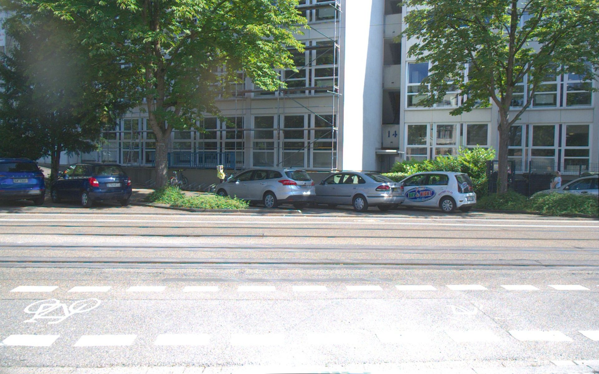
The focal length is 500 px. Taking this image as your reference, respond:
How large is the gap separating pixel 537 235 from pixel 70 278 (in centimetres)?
999

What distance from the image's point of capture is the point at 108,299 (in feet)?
19.7

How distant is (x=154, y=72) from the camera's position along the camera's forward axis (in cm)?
1995

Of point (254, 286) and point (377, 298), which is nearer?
point (377, 298)

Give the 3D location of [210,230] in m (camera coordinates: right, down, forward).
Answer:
(-2.23, 1.05, 11.91)

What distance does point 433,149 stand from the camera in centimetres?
3140

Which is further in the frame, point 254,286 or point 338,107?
point 338,107

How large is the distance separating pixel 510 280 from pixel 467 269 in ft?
2.66

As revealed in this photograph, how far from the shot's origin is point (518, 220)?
1609cm

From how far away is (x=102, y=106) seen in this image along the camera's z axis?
838 inches

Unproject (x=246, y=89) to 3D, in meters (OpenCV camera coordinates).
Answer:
(-3.25, -5.09, 28.37)

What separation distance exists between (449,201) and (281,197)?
6099mm

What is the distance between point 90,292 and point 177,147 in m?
25.3

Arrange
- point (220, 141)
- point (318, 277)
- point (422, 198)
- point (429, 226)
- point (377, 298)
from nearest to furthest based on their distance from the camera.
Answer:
point (377, 298) → point (318, 277) → point (429, 226) → point (422, 198) → point (220, 141)

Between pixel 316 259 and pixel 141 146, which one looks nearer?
pixel 316 259

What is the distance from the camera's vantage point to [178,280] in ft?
23.0

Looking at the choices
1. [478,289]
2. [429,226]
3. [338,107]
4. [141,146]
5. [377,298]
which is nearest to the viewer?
[377,298]

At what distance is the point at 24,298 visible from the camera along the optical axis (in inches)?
239

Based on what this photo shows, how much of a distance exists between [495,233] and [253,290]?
7.59 metres

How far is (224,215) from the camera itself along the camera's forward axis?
16211 millimetres

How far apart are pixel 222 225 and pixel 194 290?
660 cm

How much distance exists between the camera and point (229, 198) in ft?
57.3

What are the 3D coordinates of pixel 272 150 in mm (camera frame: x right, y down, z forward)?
(-1765, -1778, 27963)
